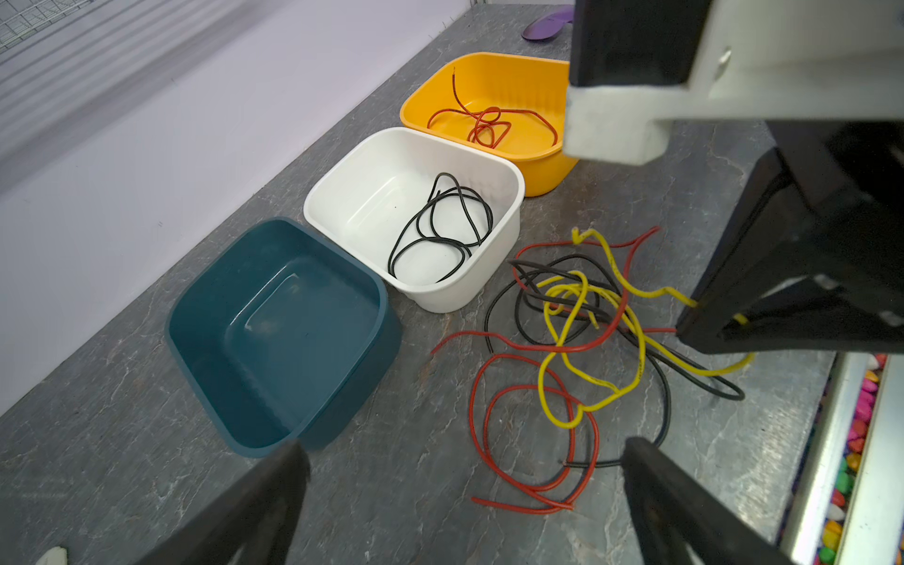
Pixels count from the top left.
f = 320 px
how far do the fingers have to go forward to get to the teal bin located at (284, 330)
9.5 inches.

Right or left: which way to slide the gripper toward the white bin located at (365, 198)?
Left, no doubt.

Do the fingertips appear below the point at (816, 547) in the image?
No.

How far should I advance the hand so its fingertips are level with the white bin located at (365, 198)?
The white bin located at (365, 198) is 14.8 inches ahead.

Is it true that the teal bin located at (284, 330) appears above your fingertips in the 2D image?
Yes.

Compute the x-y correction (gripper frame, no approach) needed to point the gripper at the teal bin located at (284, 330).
In the end effector's frame, pointing the fingers straight at the teal bin located at (284, 330) calls for a shift of 7.7 inches left and 5.0 inches down.

